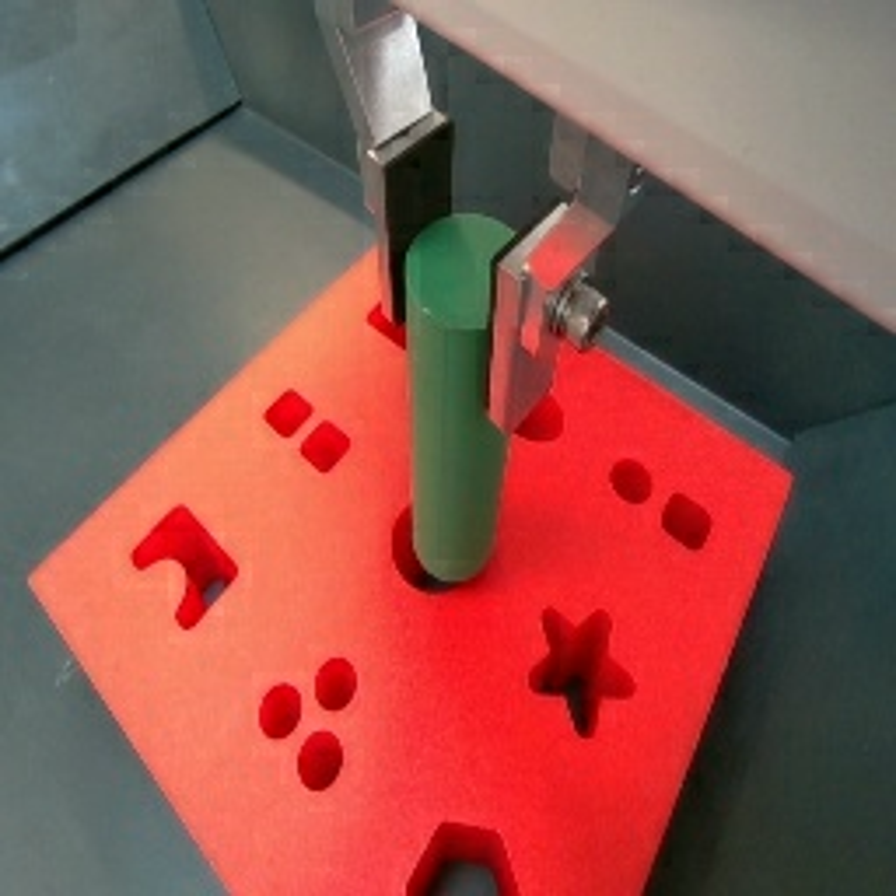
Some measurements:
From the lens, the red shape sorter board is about 18.9 cm away.
